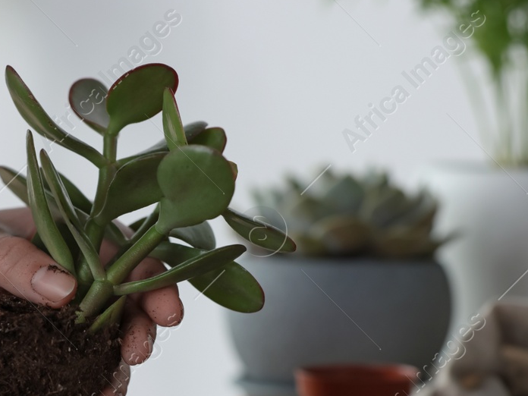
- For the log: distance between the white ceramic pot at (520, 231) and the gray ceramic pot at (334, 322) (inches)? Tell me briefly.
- Just about 5.0 in.
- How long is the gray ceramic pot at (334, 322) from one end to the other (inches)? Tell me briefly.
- It measures roughly 4.5 in.
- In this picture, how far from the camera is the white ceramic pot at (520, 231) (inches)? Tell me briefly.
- About 29.5 in.
